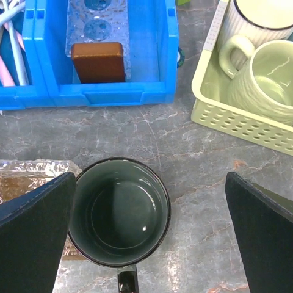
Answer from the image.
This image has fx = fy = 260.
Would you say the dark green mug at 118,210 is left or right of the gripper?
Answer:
left
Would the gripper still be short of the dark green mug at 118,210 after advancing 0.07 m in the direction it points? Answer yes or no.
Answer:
no
